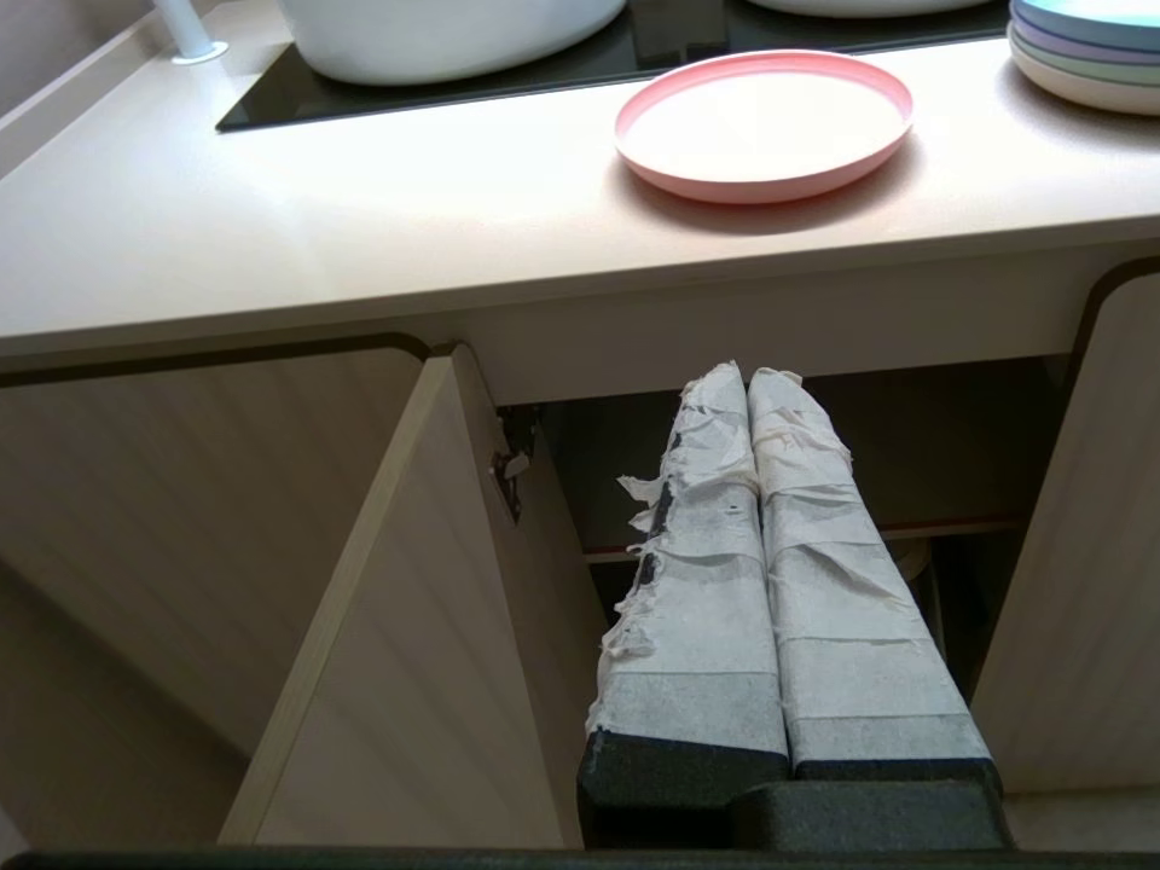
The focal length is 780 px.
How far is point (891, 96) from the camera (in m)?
0.53
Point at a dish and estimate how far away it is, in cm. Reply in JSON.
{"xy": [764, 125], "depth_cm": 55.2}
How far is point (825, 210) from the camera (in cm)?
46.1
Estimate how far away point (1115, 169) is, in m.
0.47
